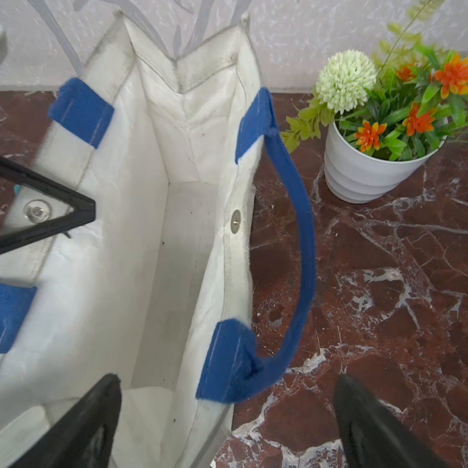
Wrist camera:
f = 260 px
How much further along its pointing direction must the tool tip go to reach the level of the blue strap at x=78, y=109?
About 154 millimetres.
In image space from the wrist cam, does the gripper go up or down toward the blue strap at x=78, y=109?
It has to go up to point at the blue strap at x=78, y=109.
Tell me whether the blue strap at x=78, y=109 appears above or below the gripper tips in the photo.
In the photo, the blue strap at x=78, y=109 is above the gripper tips.
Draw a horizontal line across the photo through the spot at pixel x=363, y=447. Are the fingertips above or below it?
In the photo, the fingertips are above the spot at pixel x=363, y=447.
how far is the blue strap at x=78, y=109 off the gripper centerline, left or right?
My estimate is 112 millimetres to the left.
